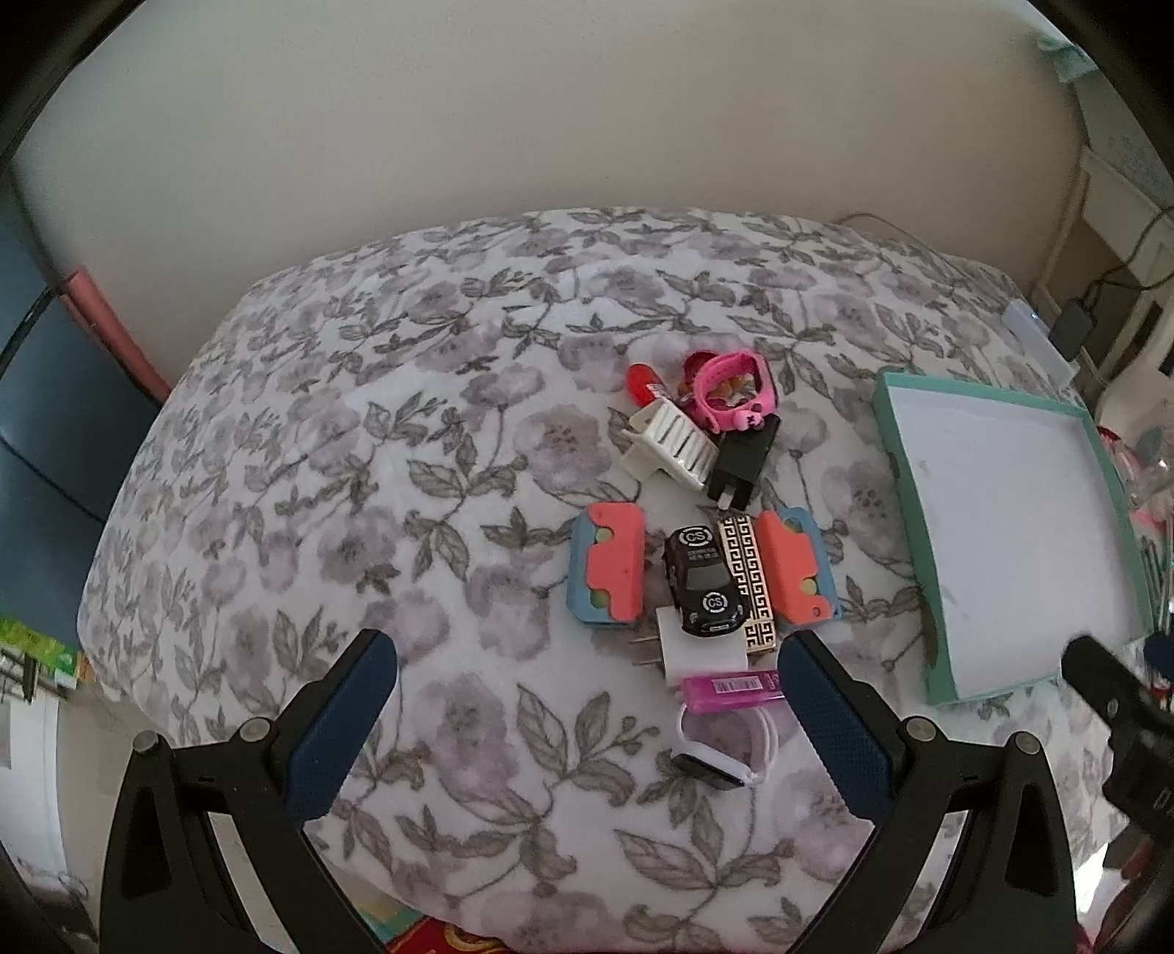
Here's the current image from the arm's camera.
Q1. how wide would u say the black toy car is
[1] 1.6 centimeters
[2] 3.0 centimeters
A1. [2] 3.0 centimeters

Q2. Report the depth value at the pink watch.
[1] 40.3 centimeters
[2] 23.3 centimeters
A2. [2] 23.3 centimeters

Q3. how far between the black toy car at x=711, y=604 and the pink watch at x=748, y=415
[1] 22.3 centimeters
[2] 10.5 centimeters
A3. [2] 10.5 centimeters

Q4. Work out how far the black toy car is from the camera's viewpoint.
[1] 11.4 centimeters
[2] 19.8 centimeters
[3] 34.6 centimeters
A4. [2] 19.8 centimeters

